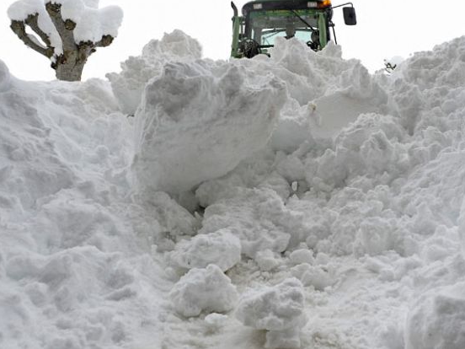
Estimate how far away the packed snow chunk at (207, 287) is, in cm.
232.6
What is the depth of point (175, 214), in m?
3.080
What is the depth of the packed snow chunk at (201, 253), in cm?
264.8
